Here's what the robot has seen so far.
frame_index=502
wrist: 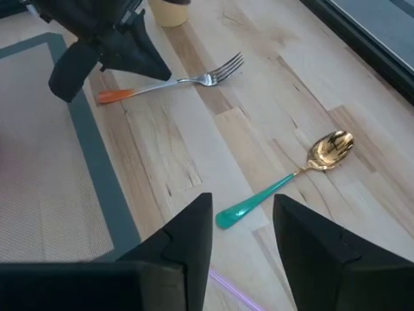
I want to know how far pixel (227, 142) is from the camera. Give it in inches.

Roughly 12.7 inches.

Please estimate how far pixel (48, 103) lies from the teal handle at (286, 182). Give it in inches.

Roughly 12.8 inches.

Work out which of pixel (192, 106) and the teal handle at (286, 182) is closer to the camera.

The teal handle at (286, 182).

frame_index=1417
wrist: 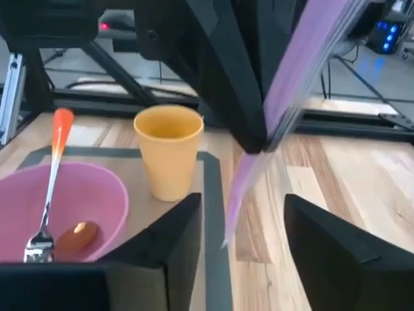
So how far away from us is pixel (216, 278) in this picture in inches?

Roughly 11.2 inches.

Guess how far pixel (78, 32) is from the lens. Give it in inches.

Roughly 5.1 inches.

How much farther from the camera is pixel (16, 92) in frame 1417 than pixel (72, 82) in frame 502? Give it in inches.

7.7 inches.

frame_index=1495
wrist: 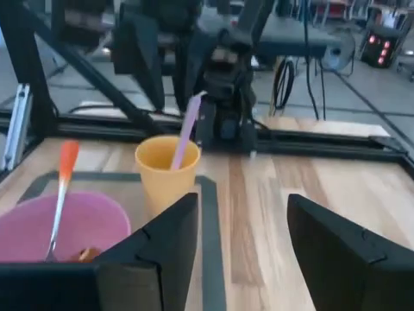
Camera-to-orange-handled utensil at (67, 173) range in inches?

Roughly 13.1 inches.

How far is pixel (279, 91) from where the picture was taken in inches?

Roughly 54.1 inches.

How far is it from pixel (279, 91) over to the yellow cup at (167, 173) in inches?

Roughly 46.5 inches.

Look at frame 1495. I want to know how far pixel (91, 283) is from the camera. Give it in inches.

Roughly 1.4 inches.

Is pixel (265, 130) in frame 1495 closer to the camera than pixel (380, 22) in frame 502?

No.

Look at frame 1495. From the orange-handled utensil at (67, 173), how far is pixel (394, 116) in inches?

Roughly 130.1 inches.

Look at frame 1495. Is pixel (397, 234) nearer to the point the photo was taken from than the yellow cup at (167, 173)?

No.

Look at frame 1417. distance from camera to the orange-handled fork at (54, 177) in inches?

Roughly 11.8 inches.

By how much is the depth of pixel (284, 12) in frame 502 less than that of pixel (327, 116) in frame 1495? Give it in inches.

90.2 inches.

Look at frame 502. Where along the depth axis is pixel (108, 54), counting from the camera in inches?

Roughly 12.3 inches.

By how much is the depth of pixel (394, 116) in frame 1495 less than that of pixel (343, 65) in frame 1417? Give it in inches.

29.3 inches.

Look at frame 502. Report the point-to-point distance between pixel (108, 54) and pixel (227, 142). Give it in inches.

Roughly 6.4 inches.

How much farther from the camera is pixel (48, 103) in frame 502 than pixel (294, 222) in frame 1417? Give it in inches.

11.4 inches.

